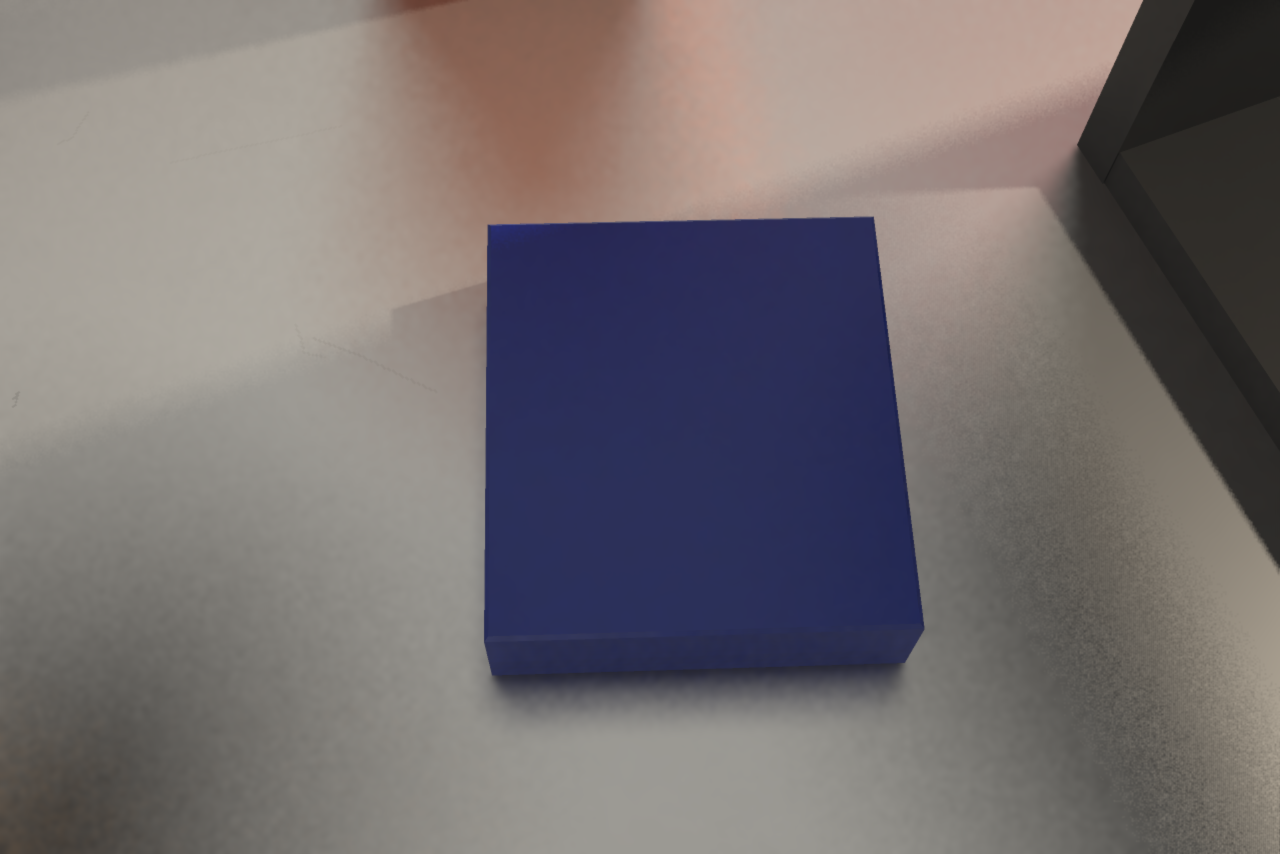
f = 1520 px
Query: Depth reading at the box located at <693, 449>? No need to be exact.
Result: I'd say 0.29 metres.
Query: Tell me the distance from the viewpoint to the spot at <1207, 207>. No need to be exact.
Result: Roughly 0.33 metres.
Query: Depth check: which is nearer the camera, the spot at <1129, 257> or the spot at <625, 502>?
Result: Closer: the spot at <625, 502>
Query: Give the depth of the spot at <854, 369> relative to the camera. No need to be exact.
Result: Looks like 0.29 metres.
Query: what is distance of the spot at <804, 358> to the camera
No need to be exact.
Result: Its depth is about 0.30 metres.
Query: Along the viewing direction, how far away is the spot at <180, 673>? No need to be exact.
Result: The spot at <180, 673> sits about 0.29 metres away.
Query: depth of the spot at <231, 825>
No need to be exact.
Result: I'd estimate 0.28 metres.
